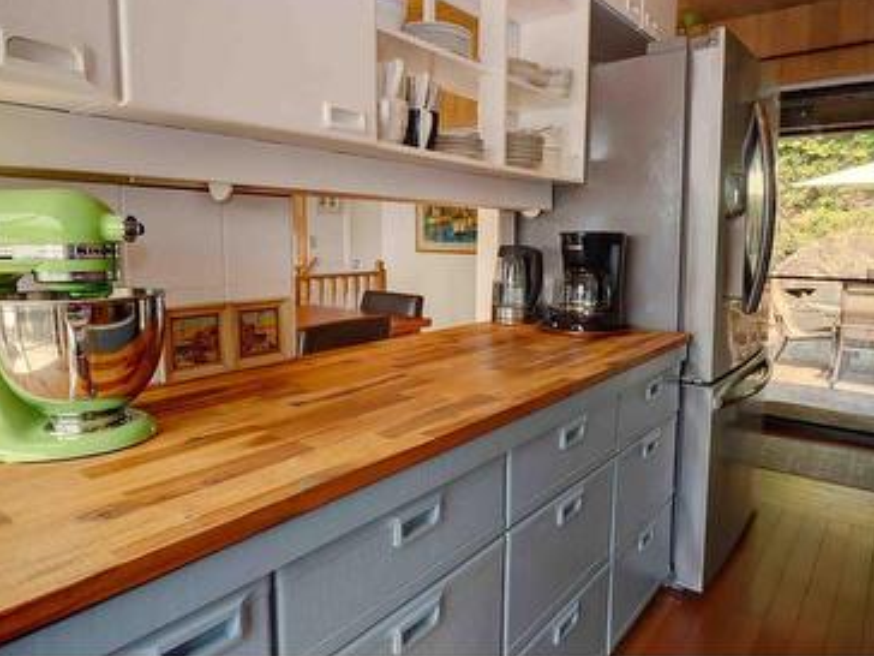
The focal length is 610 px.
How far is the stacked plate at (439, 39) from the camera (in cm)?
153.8
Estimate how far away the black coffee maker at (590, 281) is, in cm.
198.4
